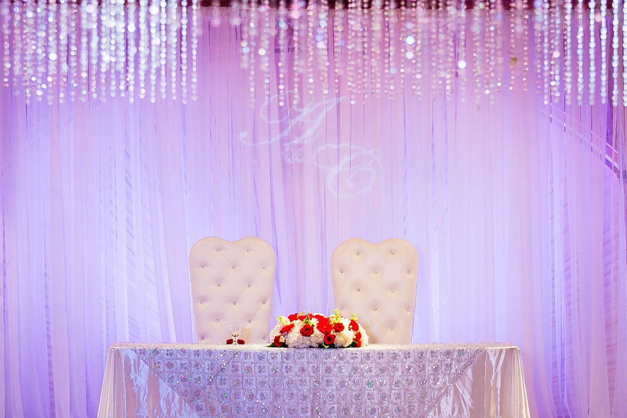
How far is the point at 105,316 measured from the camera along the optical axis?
583 cm

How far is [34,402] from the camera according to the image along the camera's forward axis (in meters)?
5.83

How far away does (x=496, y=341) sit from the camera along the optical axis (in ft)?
18.8

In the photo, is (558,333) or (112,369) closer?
(112,369)

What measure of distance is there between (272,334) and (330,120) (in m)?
1.83

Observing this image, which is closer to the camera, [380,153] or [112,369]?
[112,369]

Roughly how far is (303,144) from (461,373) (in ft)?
6.96

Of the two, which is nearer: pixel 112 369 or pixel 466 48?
pixel 112 369

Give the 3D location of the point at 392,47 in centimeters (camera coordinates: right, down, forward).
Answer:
(50, -102, 564)

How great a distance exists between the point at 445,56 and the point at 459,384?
1644 millimetres

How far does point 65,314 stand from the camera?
5735 mm

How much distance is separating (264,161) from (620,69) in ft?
7.84

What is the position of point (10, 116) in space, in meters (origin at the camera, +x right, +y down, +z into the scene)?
(-1.98, -0.60, 5.85)

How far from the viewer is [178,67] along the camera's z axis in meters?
5.91

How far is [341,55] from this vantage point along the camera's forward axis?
5788 millimetres

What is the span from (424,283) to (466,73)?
4.60 feet

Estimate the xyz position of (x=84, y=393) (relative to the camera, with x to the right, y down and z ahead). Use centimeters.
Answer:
(-145, 117, 577)

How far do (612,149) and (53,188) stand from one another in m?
3.65

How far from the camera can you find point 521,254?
5816mm

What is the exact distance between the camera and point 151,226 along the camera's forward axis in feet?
19.2

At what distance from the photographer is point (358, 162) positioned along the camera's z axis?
19.3 feet
